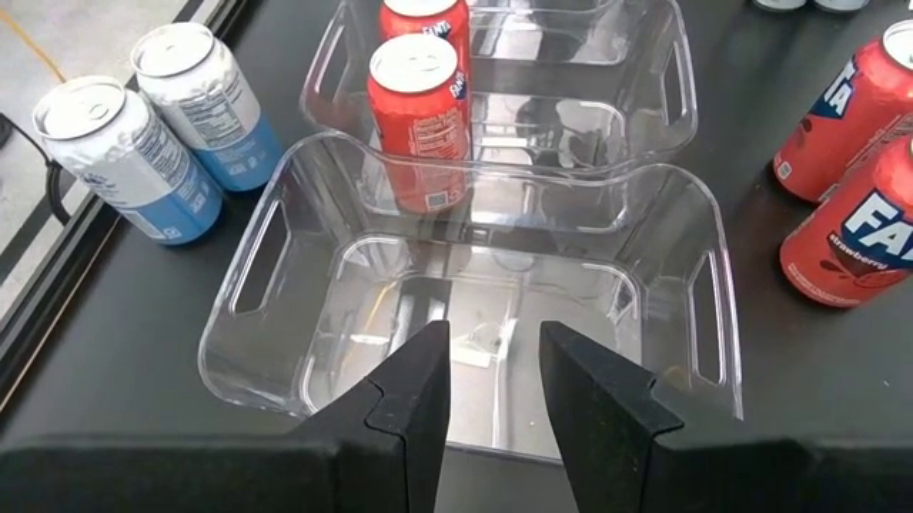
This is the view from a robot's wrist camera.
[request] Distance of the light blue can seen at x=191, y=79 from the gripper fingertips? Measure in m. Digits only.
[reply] 0.304
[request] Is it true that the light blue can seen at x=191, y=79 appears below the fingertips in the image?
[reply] no
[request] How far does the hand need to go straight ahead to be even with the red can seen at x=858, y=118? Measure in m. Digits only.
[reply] 0.223
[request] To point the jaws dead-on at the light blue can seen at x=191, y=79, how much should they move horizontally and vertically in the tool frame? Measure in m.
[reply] 0.189 to the left / 0.066 up
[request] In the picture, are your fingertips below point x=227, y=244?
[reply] yes
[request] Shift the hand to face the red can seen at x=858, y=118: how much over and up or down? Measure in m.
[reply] 0.254 to the right / 0.041 up
